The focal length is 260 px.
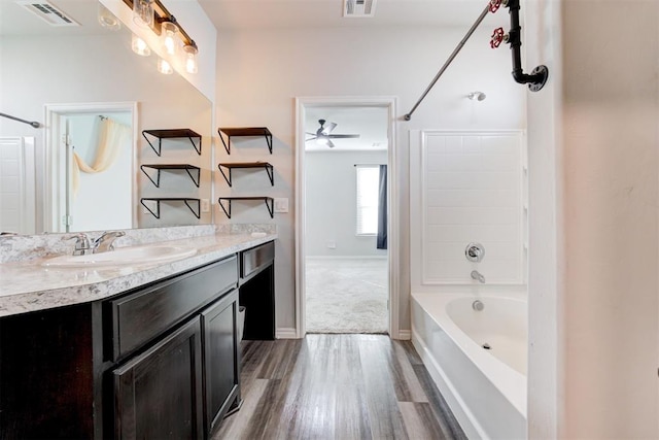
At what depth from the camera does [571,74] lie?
0.60 metres

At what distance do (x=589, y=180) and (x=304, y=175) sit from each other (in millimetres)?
1790

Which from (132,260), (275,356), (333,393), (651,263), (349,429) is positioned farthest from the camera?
(275,356)

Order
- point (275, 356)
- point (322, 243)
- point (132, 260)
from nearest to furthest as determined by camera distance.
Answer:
point (132, 260) → point (275, 356) → point (322, 243)

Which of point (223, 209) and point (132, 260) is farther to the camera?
point (223, 209)

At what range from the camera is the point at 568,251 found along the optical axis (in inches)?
24.2

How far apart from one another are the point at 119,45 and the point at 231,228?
129 centimetres

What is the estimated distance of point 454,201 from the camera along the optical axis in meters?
2.13

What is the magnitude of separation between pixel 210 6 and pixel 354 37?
1.10m

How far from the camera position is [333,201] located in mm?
5805

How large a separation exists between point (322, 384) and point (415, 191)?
1.53 meters

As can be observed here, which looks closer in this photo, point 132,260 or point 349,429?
point 132,260

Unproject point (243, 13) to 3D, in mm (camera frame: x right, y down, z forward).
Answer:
(-652, -1561, 1980)

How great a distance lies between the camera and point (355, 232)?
5828mm

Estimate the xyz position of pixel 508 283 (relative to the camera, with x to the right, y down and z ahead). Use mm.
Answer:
(1438, 514, 2104)

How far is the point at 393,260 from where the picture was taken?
83.2 inches

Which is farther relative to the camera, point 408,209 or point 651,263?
point 408,209

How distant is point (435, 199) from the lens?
2131 millimetres

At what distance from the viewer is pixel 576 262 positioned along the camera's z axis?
0.61 meters

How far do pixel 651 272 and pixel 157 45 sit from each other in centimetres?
228

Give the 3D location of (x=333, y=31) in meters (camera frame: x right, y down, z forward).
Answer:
(0.03, -1.53, 2.12)

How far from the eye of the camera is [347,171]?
578 centimetres

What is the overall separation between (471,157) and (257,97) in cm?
181
